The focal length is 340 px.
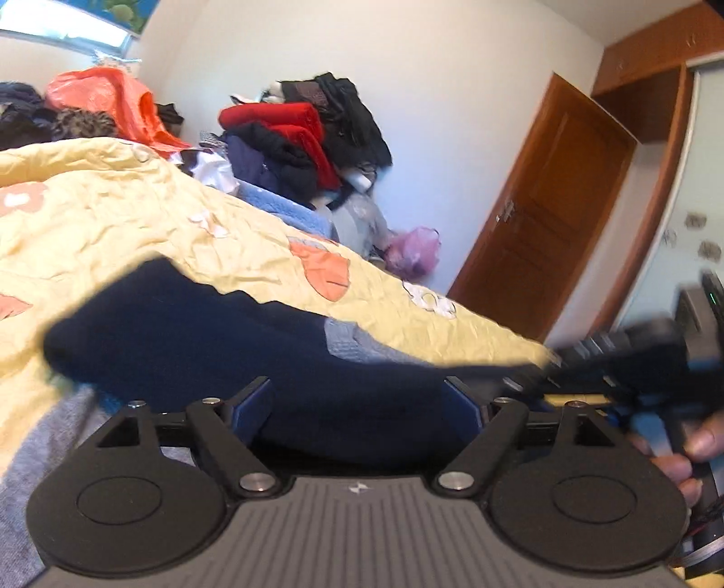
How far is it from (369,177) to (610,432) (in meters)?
1.979

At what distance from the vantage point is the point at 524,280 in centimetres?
223.6

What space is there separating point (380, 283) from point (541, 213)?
2.102 metres

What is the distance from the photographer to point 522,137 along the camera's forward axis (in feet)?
6.423

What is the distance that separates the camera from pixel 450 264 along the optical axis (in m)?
2.297

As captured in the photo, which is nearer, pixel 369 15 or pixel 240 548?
pixel 240 548

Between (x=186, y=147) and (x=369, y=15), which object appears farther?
(x=369, y=15)

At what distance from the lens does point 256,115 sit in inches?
55.48

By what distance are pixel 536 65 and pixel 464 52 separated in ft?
1.858

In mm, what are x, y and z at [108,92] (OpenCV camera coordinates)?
(-586, -493, 516)

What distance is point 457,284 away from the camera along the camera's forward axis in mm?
2293

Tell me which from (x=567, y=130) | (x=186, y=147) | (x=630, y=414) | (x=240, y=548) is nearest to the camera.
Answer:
(x=240, y=548)

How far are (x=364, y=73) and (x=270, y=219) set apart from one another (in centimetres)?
193.8

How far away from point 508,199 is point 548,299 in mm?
835

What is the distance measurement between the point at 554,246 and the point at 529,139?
0.796m

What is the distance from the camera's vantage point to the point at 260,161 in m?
1.367

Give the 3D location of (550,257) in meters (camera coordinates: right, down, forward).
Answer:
(1.413, -0.325, 2.170)

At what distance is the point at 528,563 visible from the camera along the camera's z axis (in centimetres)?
3.5

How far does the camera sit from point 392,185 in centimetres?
215.0

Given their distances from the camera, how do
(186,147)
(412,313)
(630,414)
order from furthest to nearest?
1. (186,147)
2. (412,313)
3. (630,414)

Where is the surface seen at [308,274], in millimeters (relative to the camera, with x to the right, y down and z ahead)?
(-57, -32, 395)

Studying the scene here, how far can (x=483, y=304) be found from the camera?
230.7 cm

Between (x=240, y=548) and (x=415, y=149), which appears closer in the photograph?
(x=240, y=548)
